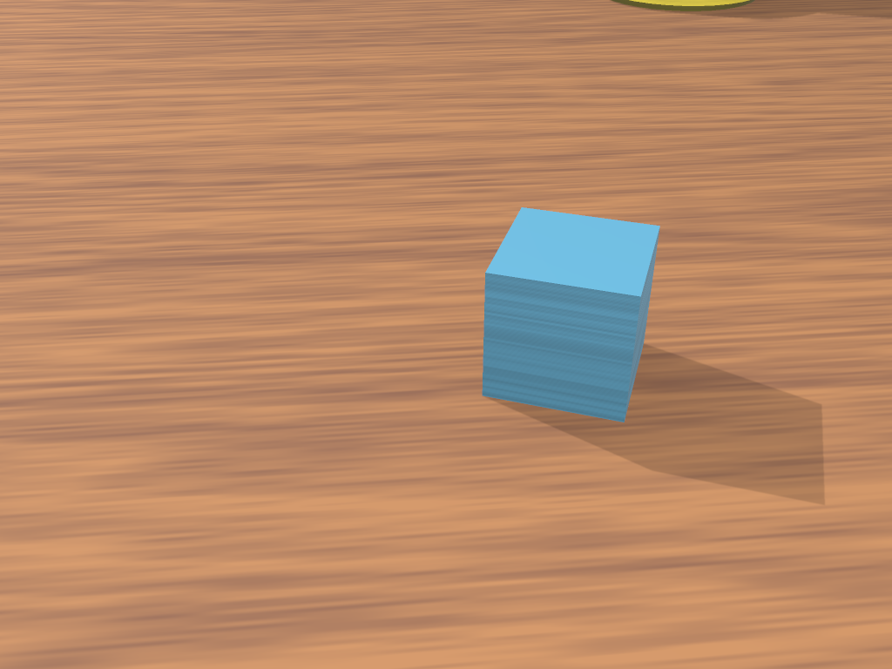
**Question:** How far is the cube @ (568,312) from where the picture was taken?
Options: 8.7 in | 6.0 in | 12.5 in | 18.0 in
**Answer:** 8.7 in

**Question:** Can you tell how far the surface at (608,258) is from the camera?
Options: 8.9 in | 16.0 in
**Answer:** 8.9 in

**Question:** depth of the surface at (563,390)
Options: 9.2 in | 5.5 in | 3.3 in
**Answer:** 9.2 in

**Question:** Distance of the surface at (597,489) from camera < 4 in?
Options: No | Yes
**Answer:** No

